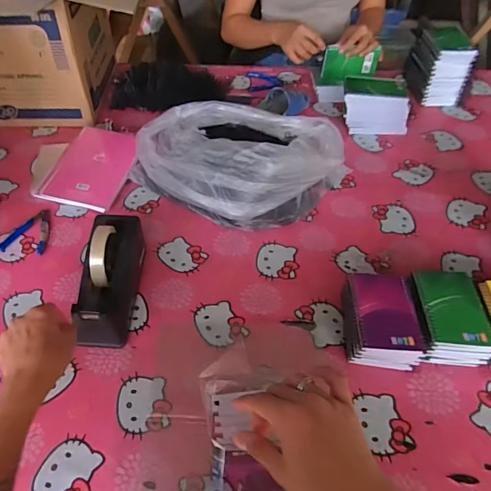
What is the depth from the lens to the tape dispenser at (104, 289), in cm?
66.8
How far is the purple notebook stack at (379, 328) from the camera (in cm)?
63.5
